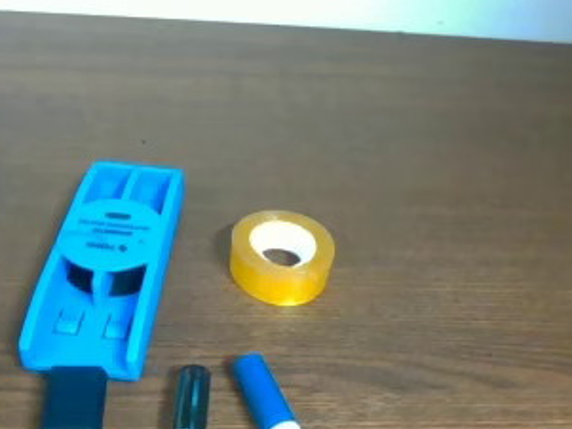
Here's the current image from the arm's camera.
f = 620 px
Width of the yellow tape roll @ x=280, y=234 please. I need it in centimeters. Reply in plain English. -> To grasp the yellow tape roll @ x=280, y=234, the gripper must open about 5.3 cm.
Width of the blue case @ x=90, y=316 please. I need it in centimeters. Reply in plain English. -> To grasp the blue case @ x=90, y=316, the gripper must open about 5.6 cm.
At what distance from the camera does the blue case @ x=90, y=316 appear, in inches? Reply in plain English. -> Measured from the camera, the blue case @ x=90, y=316 is 11.4 in away.
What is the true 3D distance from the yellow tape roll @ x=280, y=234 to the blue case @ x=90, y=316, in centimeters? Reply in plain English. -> The blue case @ x=90, y=316 lies at a distance from the yellow tape roll @ x=280, y=234 of about 11.2 cm.
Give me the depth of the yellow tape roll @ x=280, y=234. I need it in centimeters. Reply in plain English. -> The z-distance from the camera to the yellow tape roll @ x=280, y=234 is 33.6 cm.
